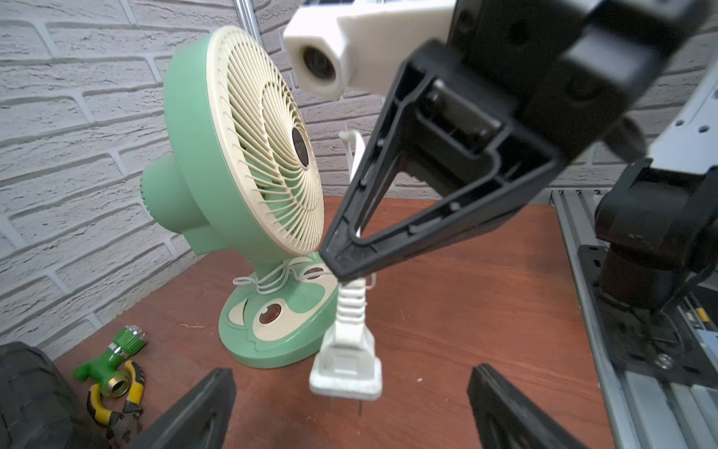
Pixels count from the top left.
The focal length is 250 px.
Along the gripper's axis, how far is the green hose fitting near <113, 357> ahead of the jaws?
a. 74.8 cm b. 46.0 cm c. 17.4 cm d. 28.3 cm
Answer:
c. 17.4 cm
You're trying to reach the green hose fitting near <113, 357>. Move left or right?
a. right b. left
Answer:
b. left
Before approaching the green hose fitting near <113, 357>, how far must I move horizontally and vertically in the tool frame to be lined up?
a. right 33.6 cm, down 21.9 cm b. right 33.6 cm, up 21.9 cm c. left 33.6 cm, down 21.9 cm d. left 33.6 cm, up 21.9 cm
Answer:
c. left 33.6 cm, down 21.9 cm
